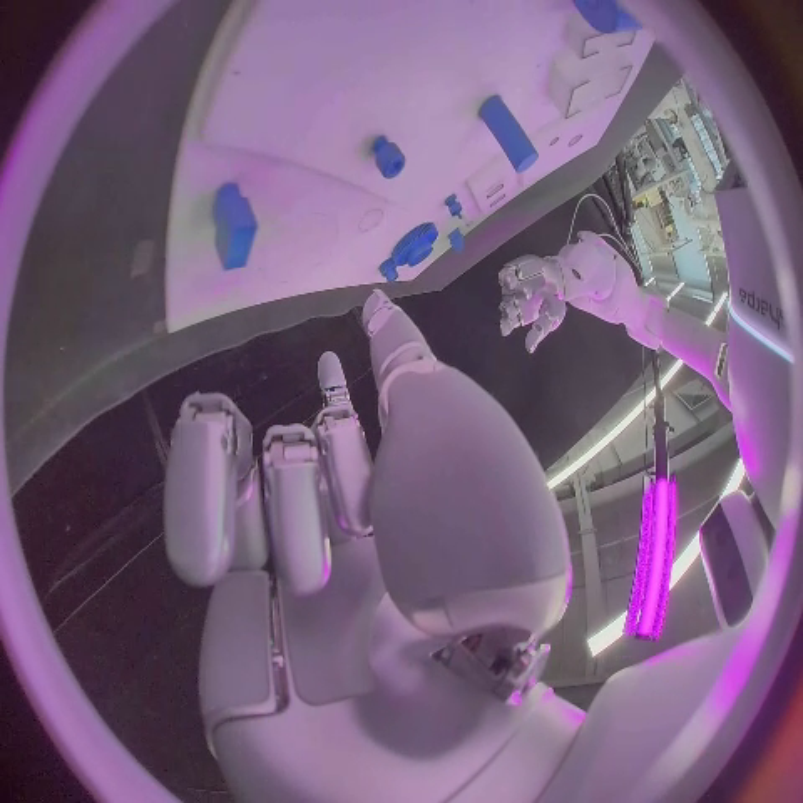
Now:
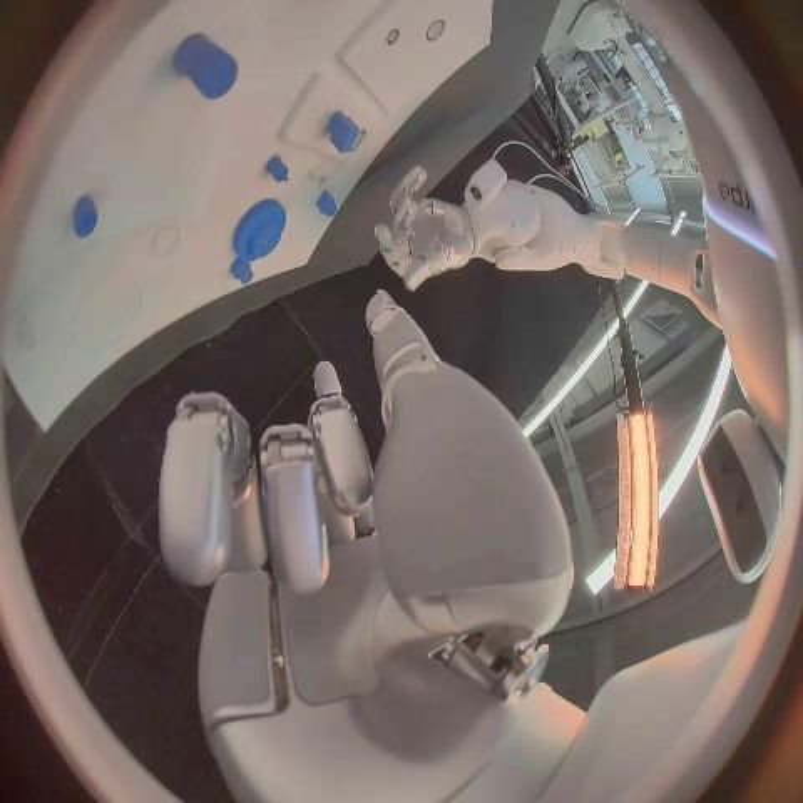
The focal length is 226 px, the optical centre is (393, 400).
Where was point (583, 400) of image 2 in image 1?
[607, 467]
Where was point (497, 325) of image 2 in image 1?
[543, 375]
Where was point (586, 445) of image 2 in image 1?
[604, 512]
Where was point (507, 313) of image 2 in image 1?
[553, 366]
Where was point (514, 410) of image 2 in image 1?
[545, 459]
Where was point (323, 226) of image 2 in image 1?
[441, 252]
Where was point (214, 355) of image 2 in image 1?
[284, 334]
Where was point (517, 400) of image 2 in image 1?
[545, 453]
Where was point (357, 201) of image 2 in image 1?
[467, 240]
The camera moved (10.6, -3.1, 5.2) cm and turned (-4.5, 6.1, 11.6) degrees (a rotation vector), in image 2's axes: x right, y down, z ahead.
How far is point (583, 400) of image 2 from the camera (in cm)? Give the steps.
Match in image 1: (607, 467)
Lens distortion: too large to triangulate
Estimated depth ≈ 247.0 cm
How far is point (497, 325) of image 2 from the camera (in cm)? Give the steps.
Match in image 1: (543, 375)
Lens distortion: too large to triangulate
Estimated depth ≈ 102.2 cm
